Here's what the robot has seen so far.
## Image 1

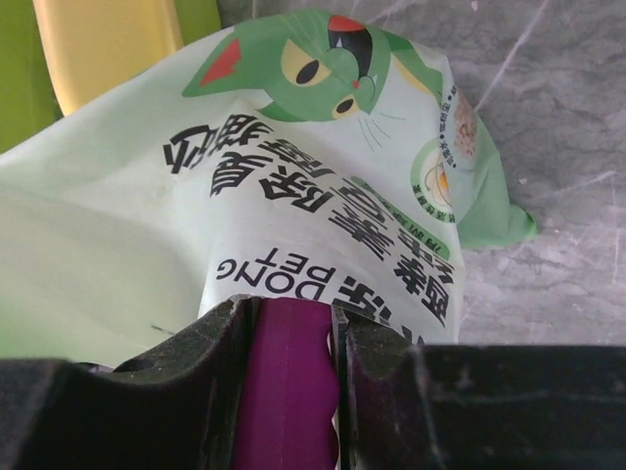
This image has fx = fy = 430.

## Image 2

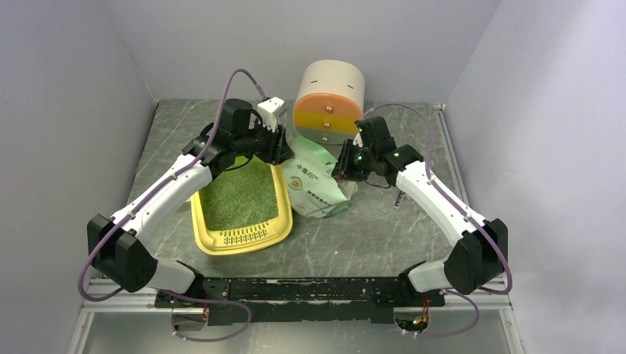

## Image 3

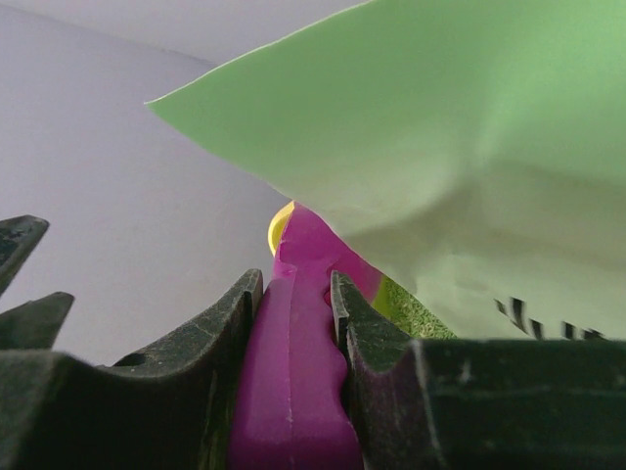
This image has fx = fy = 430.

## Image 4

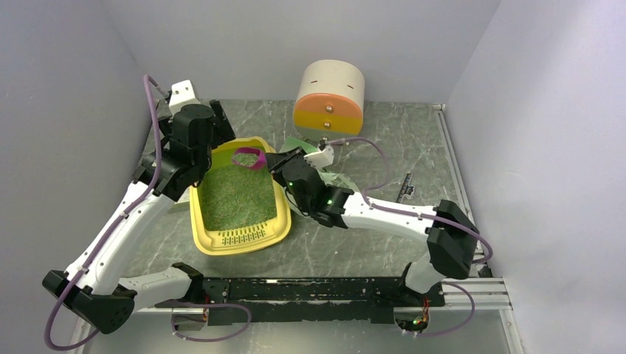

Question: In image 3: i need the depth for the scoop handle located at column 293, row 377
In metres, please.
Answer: 0.089 meters.

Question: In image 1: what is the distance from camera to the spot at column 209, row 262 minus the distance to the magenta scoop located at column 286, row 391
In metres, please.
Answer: 0.054 meters.

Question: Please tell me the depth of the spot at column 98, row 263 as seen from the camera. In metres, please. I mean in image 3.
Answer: 0.583 meters.

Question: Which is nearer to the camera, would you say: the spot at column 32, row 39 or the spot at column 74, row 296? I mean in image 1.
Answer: The spot at column 74, row 296.

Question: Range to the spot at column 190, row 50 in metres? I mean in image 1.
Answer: 0.186 meters.

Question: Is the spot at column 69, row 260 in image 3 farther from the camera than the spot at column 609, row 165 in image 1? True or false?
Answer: True.

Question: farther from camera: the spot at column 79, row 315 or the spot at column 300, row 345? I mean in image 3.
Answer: The spot at column 79, row 315.

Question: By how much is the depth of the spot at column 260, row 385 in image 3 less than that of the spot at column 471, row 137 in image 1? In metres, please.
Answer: 0.134 meters.

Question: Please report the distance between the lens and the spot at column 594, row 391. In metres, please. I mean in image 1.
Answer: 0.033 meters.

